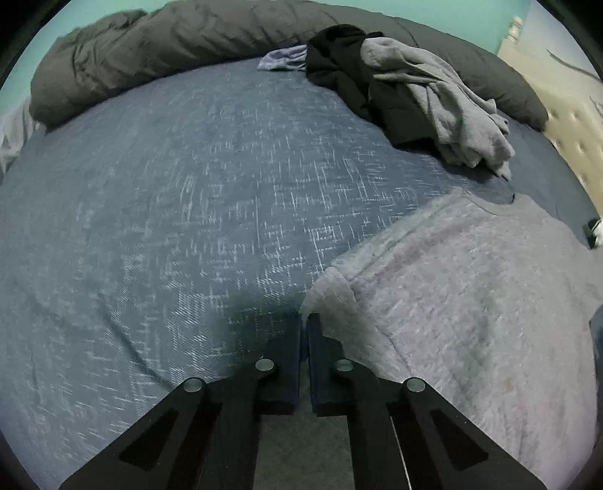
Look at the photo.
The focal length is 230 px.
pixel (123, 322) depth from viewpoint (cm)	12.1
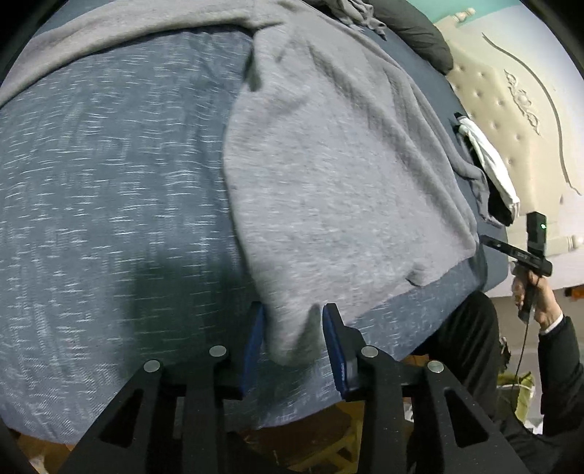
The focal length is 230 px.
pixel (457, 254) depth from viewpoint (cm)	28.3
